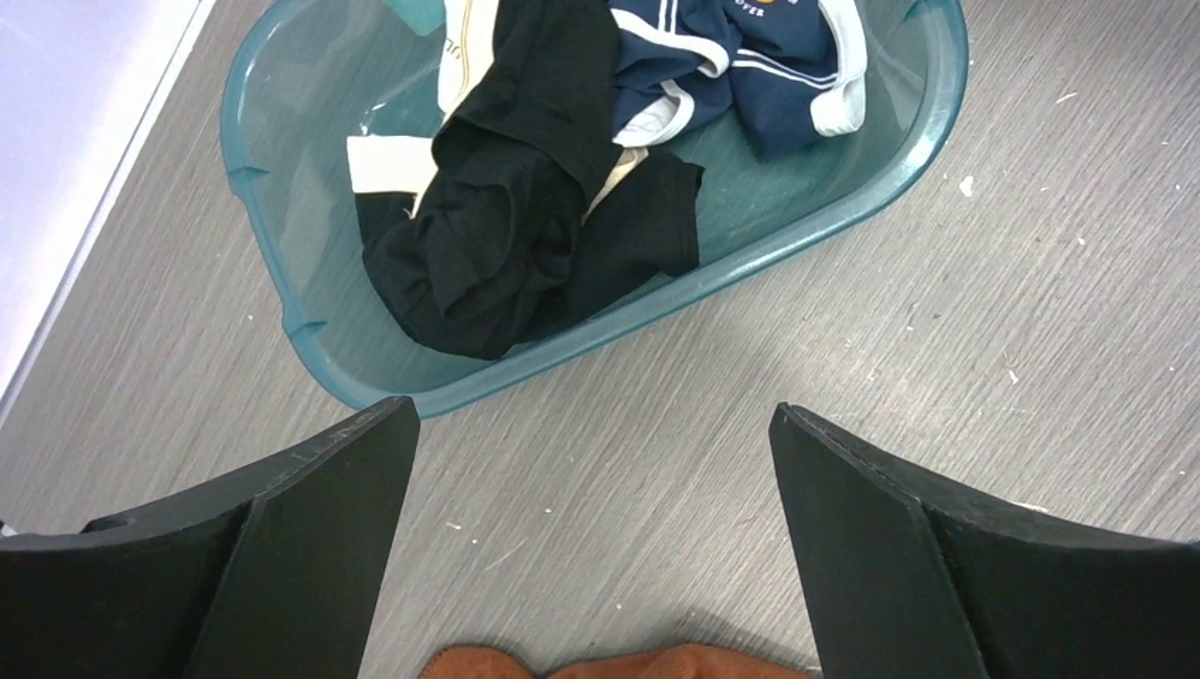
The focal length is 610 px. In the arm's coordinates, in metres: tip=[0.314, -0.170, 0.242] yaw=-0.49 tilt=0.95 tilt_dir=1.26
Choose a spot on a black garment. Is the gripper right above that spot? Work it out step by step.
Black garment: pixel (488, 272)
Where the gripper would land: (687, 393)
Error right in the picture: about -0.078 m
Error up in the picture: about 0.058 m
Picture right, in the arm's axes = (cos(yaw), sin(yaw)) = (cos(-0.49), sin(-0.49)) = (0.882, -0.471)
Picture up, in the arm's axes = (-sin(yaw), cos(yaw)) = (0.471, 0.882)
Move = error right * picture right + error up * picture up = -0.078 * (0.882, -0.471) + 0.058 * (0.471, 0.882) = (-0.041, 0.088) m
Target = tip + move = (0.314, -0.170) + (-0.041, 0.088) = (0.273, -0.082) m
Length of the move = sqrt((-0.041)^2 + 0.088^2) = 0.097 m
Lined up (within 0.02 m)? 0.097 >= 0.02, so no
